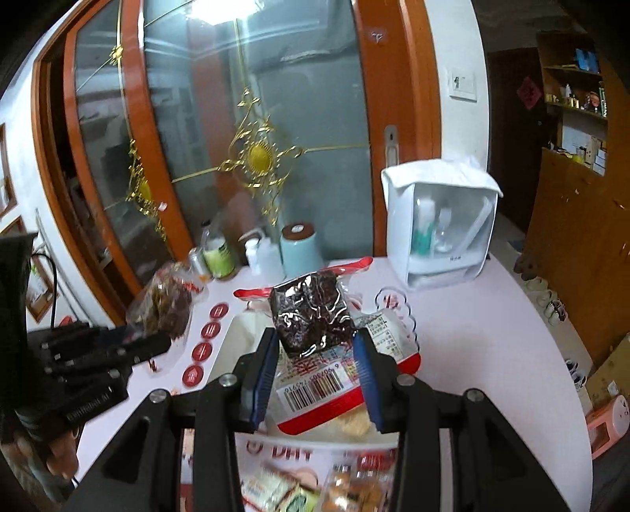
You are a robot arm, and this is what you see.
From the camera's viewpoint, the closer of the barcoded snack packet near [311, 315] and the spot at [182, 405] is the spot at [182, 405].
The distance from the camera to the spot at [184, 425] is 0.061 m.
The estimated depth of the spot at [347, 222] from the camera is 0.684 m.
